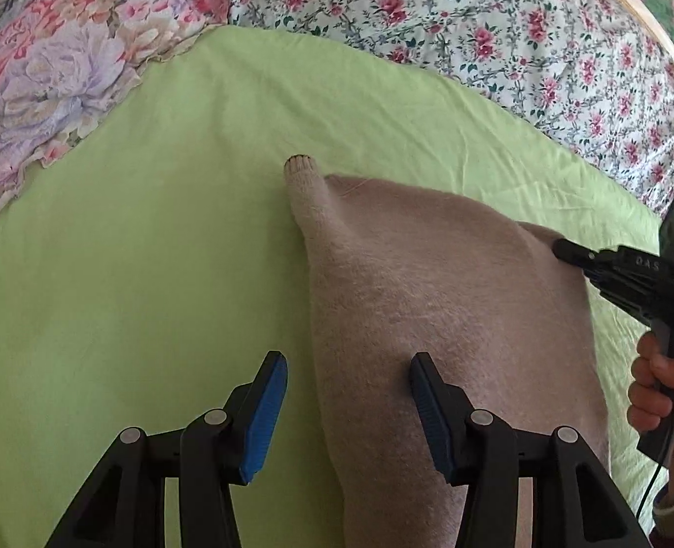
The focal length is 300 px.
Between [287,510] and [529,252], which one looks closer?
[287,510]

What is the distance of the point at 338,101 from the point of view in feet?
1.03

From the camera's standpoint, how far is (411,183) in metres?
0.29

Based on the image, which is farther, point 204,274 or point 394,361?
point 204,274

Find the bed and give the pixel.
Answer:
[131,270]

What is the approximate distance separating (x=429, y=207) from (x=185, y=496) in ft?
0.70

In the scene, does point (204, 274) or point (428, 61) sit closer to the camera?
point (204, 274)

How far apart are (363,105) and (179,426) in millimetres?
359

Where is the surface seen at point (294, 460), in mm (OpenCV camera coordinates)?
(-24, 102, 143)

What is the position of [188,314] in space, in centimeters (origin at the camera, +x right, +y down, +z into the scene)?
(-9.2, 2.5, 17.2)

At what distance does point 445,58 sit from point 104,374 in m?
0.54

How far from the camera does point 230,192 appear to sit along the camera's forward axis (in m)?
0.23

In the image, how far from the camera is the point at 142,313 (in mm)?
162

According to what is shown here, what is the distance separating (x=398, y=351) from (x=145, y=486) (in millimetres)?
110

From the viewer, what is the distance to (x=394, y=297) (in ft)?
0.47

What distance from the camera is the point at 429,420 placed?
0.09 metres

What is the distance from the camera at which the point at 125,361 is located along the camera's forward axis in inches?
5.64

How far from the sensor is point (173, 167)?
227mm
